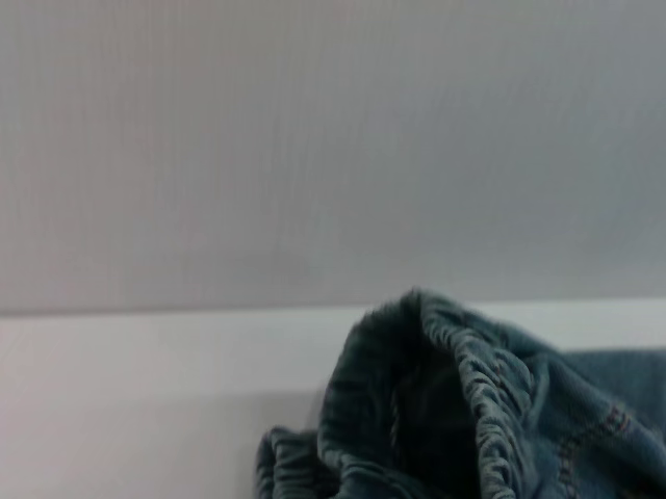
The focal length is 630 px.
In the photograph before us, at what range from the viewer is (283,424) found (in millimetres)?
355

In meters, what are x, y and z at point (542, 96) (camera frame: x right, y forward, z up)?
(0.116, 0.342, 0.084)

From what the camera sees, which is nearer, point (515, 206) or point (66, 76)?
point (66, 76)

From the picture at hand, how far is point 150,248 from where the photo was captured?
38.1 cm

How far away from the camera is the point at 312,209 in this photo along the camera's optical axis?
0.376 metres

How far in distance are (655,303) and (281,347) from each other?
0.941 feet

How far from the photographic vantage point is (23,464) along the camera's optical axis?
12.54 inches

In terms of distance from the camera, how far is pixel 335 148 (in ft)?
1.135

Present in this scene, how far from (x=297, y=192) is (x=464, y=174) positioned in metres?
0.099

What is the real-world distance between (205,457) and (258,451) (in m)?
0.031

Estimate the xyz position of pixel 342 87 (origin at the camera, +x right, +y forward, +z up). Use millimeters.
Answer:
(8, 321, 83)

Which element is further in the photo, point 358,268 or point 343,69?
point 358,268

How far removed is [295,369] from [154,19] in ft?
0.697

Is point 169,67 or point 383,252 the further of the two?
point 383,252

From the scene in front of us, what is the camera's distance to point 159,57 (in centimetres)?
29.9

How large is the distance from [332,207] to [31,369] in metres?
0.196

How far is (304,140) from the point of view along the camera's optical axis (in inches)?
13.39

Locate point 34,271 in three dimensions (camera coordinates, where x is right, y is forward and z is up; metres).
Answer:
(-0.174, 0.382, -0.012)

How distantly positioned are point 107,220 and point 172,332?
0.272 feet

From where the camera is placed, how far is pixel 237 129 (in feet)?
1.084

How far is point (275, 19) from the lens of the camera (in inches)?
11.51
